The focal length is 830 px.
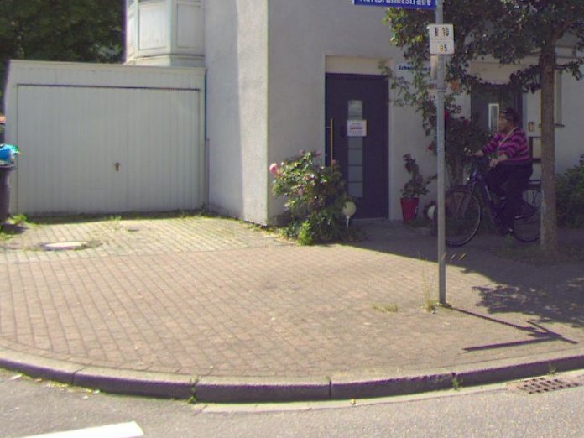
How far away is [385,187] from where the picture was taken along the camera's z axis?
487 inches

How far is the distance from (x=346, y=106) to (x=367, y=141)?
0.59m

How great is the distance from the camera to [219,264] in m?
8.76

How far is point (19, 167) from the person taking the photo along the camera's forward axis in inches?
561

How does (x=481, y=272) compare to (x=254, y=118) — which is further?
(x=254, y=118)

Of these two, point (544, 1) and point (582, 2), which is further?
point (544, 1)

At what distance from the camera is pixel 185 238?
1053cm

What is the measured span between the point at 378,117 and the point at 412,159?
808mm

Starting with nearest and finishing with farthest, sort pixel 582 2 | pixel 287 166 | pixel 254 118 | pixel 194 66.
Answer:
pixel 582 2 → pixel 287 166 → pixel 254 118 → pixel 194 66

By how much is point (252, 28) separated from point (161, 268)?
14.9 ft

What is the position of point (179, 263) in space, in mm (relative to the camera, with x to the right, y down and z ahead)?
(-1090, 415, 8891)

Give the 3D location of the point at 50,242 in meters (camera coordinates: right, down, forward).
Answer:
(-2.71, 0.22, 10.43)

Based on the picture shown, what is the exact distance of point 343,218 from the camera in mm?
10911

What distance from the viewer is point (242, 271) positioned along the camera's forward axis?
8329 millimetres

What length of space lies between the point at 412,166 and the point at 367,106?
3.62ft

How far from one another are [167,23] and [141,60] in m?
0.83

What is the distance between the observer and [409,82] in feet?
40.3

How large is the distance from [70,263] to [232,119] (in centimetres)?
477

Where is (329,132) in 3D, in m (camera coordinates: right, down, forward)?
(0.55, -1.21, 12.11)

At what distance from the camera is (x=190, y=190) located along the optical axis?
15154 millimetres

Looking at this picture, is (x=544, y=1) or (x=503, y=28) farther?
(x=544, y=1)

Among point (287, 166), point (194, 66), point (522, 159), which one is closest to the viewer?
point (522, 159)

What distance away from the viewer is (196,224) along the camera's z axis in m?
11.8
